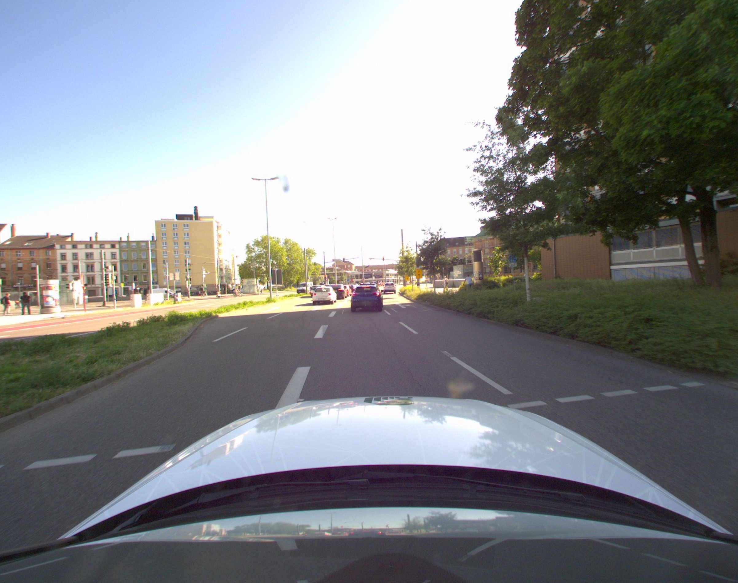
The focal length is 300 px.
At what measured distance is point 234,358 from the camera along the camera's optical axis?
6.66 m

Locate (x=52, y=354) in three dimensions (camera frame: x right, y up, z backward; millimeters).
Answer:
(-7455, -1464, -7531)

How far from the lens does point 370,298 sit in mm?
16435

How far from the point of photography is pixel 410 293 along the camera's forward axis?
1139 inches

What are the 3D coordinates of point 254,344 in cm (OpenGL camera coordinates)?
(-303, -138, -817)

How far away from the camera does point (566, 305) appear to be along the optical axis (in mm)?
7205

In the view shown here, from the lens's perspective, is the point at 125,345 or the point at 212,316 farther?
the point at 212,316

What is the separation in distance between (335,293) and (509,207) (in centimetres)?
1900

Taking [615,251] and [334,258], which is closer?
[615,251]

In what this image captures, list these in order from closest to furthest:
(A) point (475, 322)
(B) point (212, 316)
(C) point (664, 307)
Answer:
(C) point (664, 307) → (A) point (475, 322) → (B) point (212, 316)

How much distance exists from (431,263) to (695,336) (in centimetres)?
1673

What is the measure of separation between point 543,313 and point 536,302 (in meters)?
1.42

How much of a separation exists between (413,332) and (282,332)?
4.26 m

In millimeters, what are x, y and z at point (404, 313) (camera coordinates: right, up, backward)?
(1878, -1096, -15525)

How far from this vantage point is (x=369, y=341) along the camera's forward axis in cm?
821

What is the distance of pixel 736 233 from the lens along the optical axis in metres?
17.2

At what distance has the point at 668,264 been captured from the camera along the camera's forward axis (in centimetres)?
2039

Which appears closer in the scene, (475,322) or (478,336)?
(478,336)

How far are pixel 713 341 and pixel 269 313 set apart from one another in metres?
17.5

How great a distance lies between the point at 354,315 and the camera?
14.9 meters

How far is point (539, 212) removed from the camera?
28.7ft

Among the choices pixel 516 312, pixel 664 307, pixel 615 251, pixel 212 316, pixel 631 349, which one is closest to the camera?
pixel 631 349

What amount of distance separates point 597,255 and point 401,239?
31629 mm
